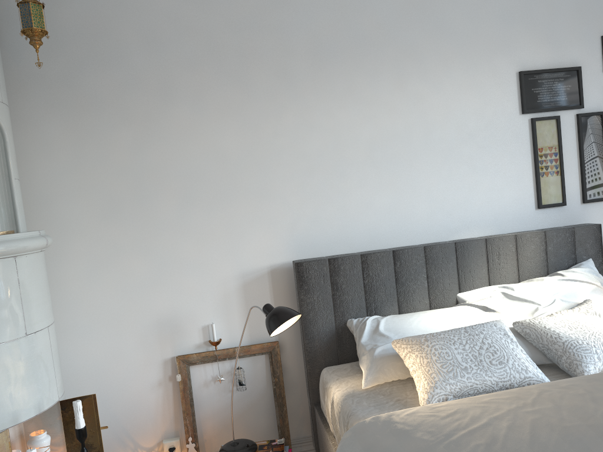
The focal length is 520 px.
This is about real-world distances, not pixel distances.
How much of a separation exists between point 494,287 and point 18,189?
229 centimetres

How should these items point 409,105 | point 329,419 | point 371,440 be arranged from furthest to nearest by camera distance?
point 409,105 > point 329,419 > point 371,440

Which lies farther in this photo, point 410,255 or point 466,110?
point 466,110

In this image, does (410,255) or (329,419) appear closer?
(329,419)

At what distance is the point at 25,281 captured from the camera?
80.3 inches

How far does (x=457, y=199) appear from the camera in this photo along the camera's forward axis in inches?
112

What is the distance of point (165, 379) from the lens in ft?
8.79

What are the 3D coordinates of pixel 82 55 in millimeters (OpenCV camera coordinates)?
(-1065, -877, 2536)

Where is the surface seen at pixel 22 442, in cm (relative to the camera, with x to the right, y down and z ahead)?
(-120, 89, 225)

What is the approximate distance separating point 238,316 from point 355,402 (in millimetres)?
867

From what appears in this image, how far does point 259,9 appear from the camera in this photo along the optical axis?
2.65 meters

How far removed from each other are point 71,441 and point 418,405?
145 centimetres

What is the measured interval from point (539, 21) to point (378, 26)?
911mm

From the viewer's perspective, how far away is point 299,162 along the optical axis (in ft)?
8.92

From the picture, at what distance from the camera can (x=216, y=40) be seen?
262 cm

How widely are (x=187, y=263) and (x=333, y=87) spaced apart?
1.18 meters

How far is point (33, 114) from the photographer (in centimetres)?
252

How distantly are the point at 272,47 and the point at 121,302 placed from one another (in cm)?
150

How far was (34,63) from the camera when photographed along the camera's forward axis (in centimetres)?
251

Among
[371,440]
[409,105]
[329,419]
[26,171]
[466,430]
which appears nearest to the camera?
[466,430]

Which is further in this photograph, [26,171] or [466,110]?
[466,110]

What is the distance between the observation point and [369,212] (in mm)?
2788

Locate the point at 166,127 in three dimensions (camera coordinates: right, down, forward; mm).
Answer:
(-676, -541, 2612)
